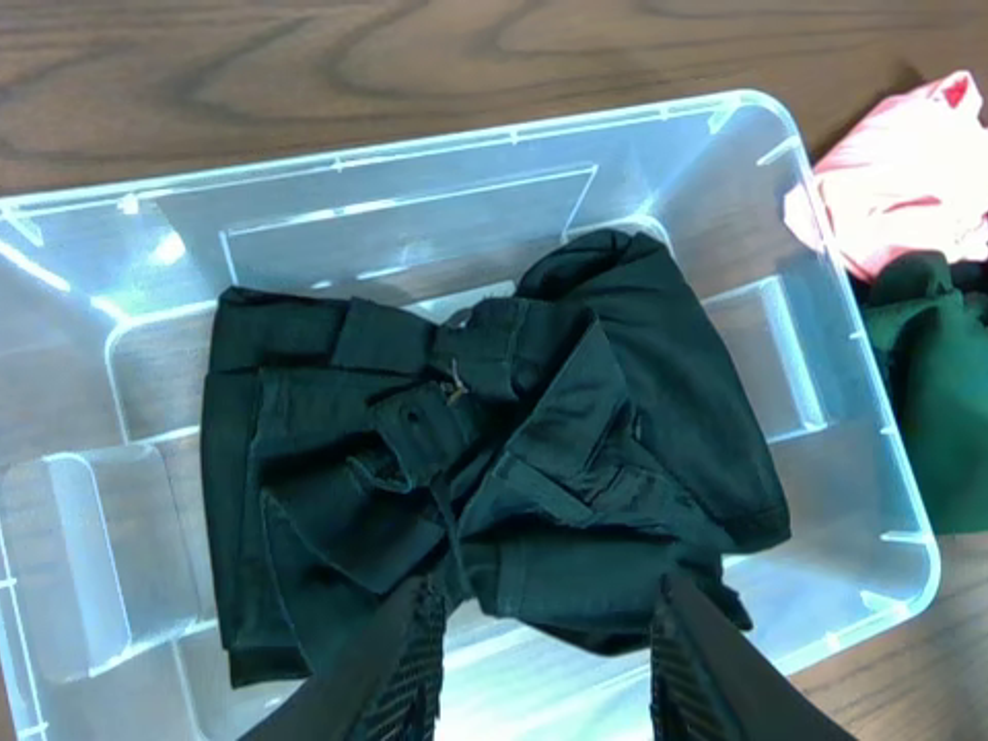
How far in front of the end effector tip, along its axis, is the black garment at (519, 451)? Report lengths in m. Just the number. 0.207
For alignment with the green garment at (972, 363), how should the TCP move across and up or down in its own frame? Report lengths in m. right 0.273 and down 0.104
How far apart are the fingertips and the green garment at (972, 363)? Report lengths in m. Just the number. 0.420
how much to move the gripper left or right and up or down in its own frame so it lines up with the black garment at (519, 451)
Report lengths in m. left 0.005 and down 0.107
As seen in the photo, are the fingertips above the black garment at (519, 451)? no
